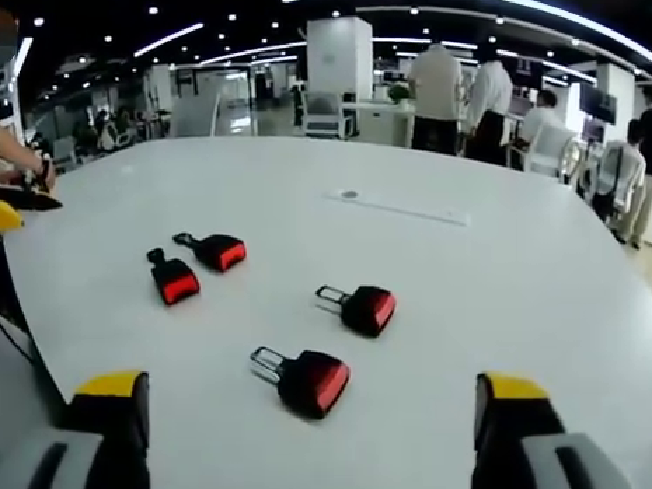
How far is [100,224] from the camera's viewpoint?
1.734 ft

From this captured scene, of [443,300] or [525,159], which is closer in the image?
[443,300]

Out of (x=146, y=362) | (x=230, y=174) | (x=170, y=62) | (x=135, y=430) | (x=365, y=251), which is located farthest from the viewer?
(x=170, y=62)

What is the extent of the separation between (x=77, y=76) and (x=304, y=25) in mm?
5035

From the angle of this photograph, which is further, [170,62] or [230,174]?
[170,62]

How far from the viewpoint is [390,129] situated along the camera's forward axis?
10.118 ft

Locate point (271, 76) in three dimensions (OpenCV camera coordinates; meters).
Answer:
(-1.130, -3.704, 5.657)

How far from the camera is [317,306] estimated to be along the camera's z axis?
1.096 feet

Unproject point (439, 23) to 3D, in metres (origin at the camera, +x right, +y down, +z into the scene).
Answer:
(2.248, -4.127, 4.091)

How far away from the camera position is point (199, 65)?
5.445 meters

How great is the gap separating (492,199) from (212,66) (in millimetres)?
6890

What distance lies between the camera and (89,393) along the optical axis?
0.233 feet

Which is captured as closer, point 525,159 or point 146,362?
point 146,362

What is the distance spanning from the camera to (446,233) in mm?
492

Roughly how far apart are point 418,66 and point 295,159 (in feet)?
6.677

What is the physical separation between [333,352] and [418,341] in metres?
0.090

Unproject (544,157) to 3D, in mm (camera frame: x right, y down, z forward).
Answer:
(1900, -734, 1944)

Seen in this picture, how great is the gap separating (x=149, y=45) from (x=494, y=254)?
730.6 cm

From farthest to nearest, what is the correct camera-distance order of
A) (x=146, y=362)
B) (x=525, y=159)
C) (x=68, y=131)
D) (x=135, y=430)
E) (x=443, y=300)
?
(x=68, y=131) → (x=525, y=159) → (x=443, y=300) → (x=146, y=362) → (x=135, y=430)

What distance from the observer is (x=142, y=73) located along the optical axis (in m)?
5.024

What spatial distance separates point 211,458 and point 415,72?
2.819m

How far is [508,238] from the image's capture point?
0.476 metres

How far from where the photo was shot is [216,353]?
26.6 cm
